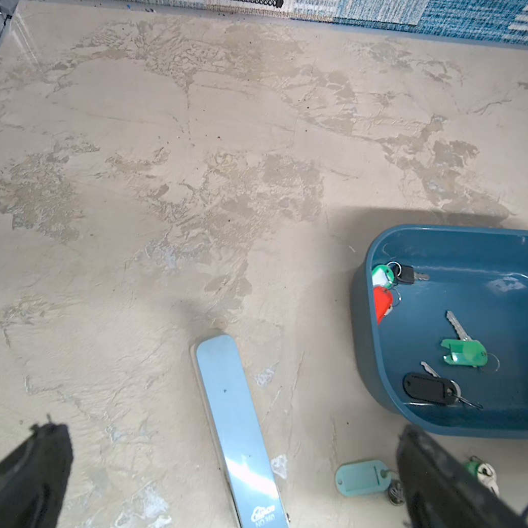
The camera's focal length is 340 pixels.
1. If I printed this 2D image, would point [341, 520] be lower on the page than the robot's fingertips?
yes
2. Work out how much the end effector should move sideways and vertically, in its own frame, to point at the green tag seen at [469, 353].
right 233 mm, down 150 mm
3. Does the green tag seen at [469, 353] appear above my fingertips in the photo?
yes
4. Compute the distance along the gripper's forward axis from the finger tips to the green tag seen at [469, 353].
193 mm
